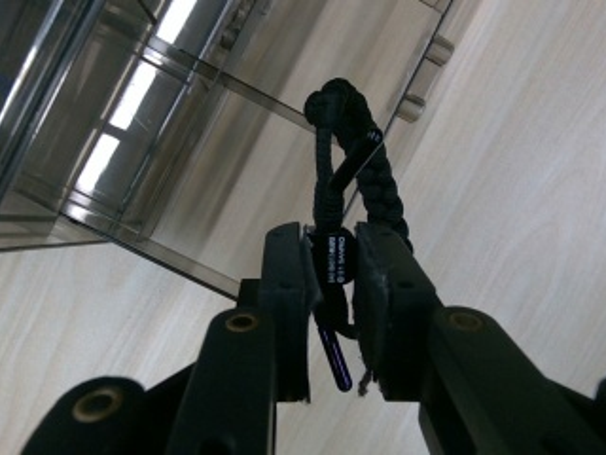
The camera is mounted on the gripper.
- Which has the larger distance to the camera, the surface at (44, 65) or the surface at (110, 308)?
- The surface at (110, 308).
- What is the depth value of the surface at (567, 63)?
- 206 mm.
- Estimate the real-world distance between the surface at (277, 143) and the surface at (567, 63).
- 150 mm.
